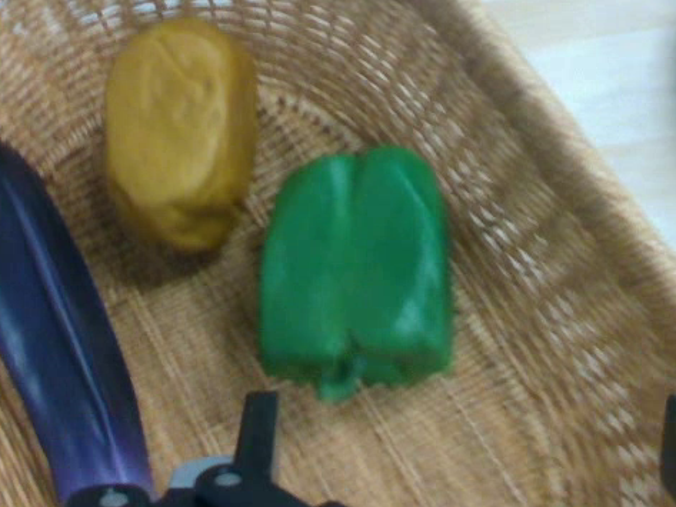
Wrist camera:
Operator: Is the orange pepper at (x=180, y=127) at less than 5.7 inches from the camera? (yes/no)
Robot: no
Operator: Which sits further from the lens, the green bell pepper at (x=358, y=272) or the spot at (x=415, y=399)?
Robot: the spot at (x=415, y=399)
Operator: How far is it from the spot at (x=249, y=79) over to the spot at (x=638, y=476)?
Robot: Around 7.8 inches.
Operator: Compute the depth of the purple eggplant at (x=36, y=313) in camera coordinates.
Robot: Maybe 12.2 inches.
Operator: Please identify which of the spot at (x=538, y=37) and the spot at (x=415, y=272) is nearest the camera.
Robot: Should be the spot at (x=415, y=272).
